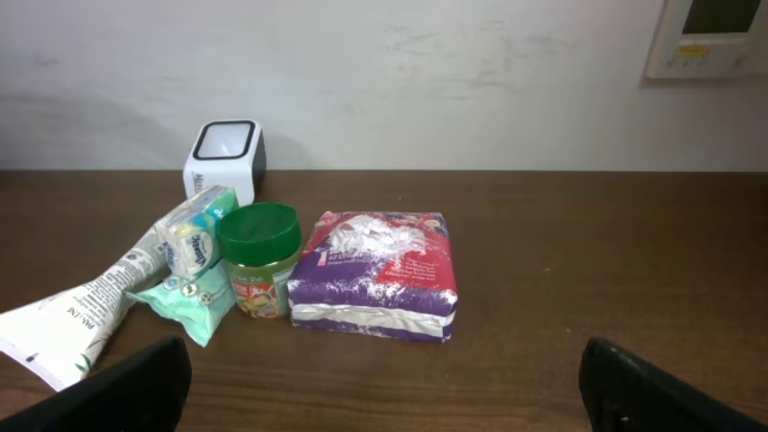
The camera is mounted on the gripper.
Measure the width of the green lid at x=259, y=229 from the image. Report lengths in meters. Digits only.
0.062

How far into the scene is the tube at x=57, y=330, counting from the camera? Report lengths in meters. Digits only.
0.277

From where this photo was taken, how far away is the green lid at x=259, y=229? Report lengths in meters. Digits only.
0.314

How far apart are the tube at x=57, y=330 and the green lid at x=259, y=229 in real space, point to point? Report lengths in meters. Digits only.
0.157

